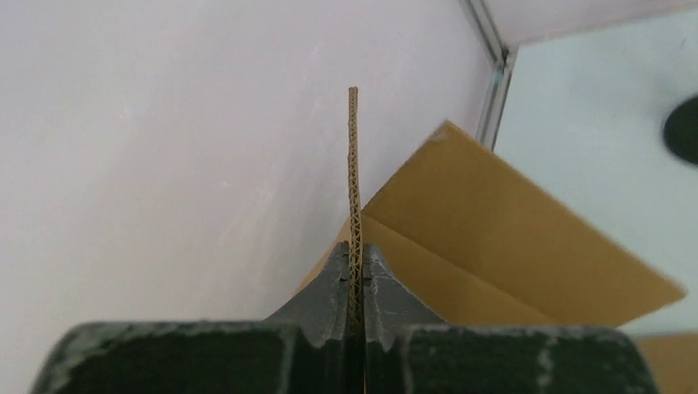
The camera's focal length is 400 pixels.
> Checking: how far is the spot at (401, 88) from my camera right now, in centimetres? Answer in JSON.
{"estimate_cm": 55.1}
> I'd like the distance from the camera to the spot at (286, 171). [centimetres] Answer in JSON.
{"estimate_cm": 40.7}
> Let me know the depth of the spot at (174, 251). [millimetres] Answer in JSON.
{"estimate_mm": 326}
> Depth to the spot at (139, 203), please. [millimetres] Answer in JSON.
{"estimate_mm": 304}
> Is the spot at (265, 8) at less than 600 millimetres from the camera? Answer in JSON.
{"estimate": true}
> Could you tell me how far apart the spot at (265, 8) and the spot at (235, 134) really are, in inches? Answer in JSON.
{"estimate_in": 4.9}
